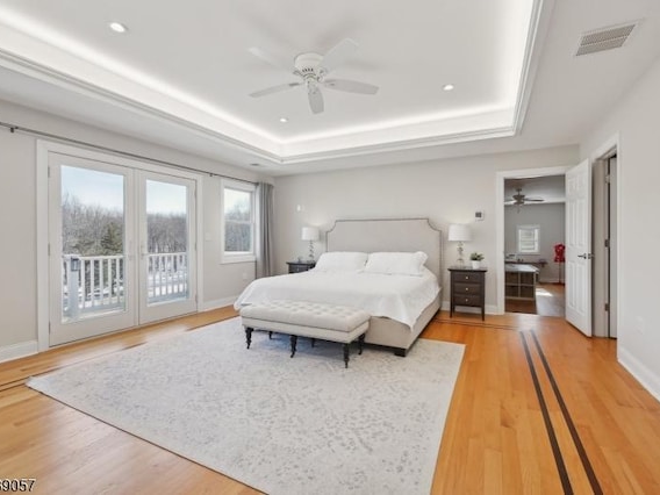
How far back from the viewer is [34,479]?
5.69ft

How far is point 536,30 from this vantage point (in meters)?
2.10

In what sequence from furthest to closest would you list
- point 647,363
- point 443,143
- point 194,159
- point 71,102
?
point 194,159 > point 443,143 > point 71,102 > point 647,363

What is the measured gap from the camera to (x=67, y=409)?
8.01ft

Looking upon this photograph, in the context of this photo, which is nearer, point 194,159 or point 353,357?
point 353,357

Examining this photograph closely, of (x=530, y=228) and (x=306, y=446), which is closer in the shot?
(x=306, y=446)

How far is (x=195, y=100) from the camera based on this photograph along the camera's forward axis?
4160 millimetres

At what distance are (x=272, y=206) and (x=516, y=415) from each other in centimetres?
579

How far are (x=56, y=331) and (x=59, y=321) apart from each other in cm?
12

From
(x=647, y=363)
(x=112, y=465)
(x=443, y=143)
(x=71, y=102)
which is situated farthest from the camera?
(x=443, y=143)

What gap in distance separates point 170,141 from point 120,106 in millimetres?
1175

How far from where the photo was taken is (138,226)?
15.4 feet

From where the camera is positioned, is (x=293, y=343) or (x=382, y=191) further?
(x=382, y=191)

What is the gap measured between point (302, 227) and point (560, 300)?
5466 millimetres

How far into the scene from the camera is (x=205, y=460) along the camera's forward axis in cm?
183

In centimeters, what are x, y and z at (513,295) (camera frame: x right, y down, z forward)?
(391, 103, 672)

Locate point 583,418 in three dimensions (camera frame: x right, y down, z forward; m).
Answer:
(1.73, 1.16, 2.12)

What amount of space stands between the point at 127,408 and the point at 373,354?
2159 mm

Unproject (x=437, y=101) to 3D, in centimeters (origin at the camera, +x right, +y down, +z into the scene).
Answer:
(137, -184, 403)

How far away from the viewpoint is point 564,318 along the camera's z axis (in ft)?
15.4

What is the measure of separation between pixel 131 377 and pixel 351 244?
4.04 metres

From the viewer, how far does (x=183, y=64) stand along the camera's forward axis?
10.8ft

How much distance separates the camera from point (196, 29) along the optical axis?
8.96 feet
